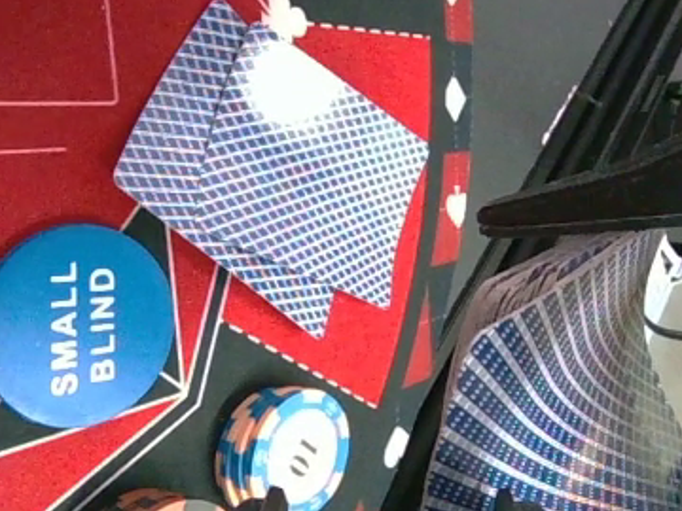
Looking at the surface at (571,235) and the surface at (304,48), the camera sits closer to the surface at (571,235).
Out of the surface at (455,184) and the surface at (213,474), the one further from the camera is the surface at (455,184).
Looking at the surface at (197,63) and the surface at (593,436), the camera sits closer to the surface at (593,436).
From the lens, the surface at (213,114) is about 205 mm away.
A string stretched from the surface at (213,474) to the surface at (593,436) would measure 132 mm.
The straight-line distance between the surface at (455,184) and the surface at (304,48) is 90 mm.
